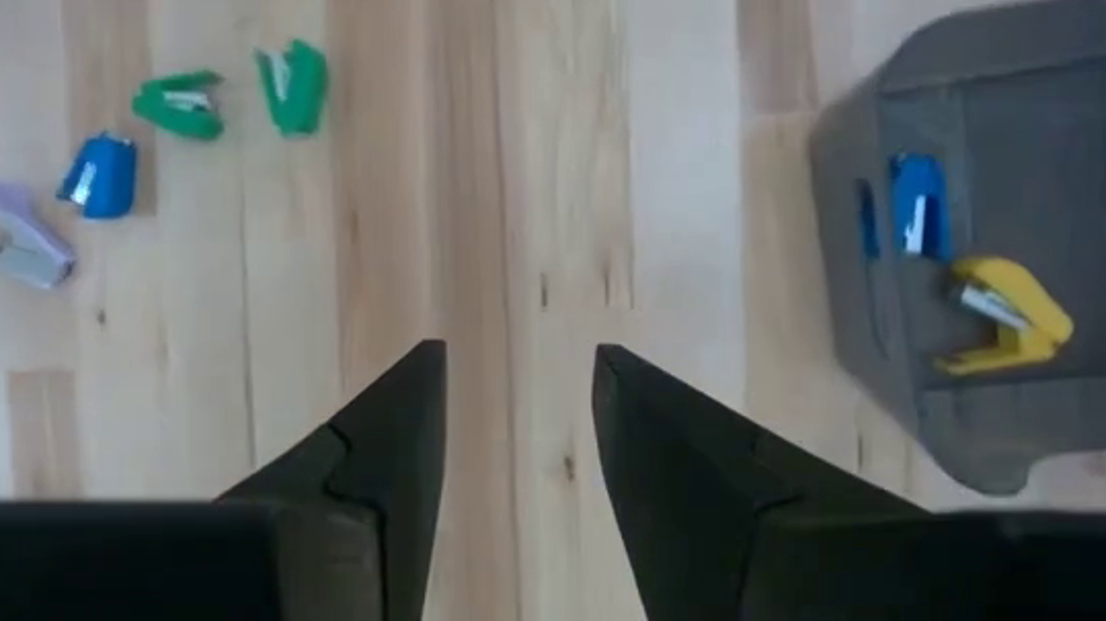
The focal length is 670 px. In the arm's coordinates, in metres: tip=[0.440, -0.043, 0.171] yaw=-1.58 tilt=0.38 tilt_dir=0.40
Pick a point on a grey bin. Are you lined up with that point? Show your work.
Grey bin: at (988, 97)
Going straight down, the gripper lands at: (551, 295)
Error right in the image ≈ 0.166 m
Error up in the image ≈ 0.080 m
Image right, in the arm's axes = (cos(yaw), sin(yaw)) = (cos(-1.58), sin(-1.58)) = (-0.009, -1.000)
Image up, in the arm's axes = (-sin(yaw), cos(yaw)) = (1.000, -0.009)
Move = error right × image right + error up × image up = 0.166 × (-0.009, -1.000) + 0.080 × (1.000, -0.009) = (0.079, -0.167) m
New position = tip + move = (0.440, -0.043) + (0.079, -0.167) = (0.519, -0.210) m
Length of the move = √(0.079² + (-0.167)²) = 0.185 m
Lined up (within 0.02 m)? 0.185 ≥ 0.02, so no
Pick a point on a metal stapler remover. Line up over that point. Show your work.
Metal stapler remover: at (31, 255)
Going straight down, the gripper lands at: (551, 295)
Error right in the image ≈ -0.246 m
Error up in the image ≈ 0.016 m
Image right, in the arm's axes = (cos(yaw), sin(yaw)) = (cos(-1.58), sin(-1.58)) = (-0.009, -1.000)
Image up, in the arm's axes = (-sin(yaw), cos(yaw)) = (1.000, -0.009)
Move = error right × image right + error up × image up = -0.246 × (-0.009, -1.000) + 0.016 × (1.000, -0.009) = (0.018, 0.246) m
New position = tip + move = (0.440, -0.043) + (0.018, 0.246) = (0.458, 0.203) m
Length of the move = √(0.018² + 0.246²) = 0.247 m
Lined up already (within 0.02 m)? 0.247 ≥ 0.02, so no
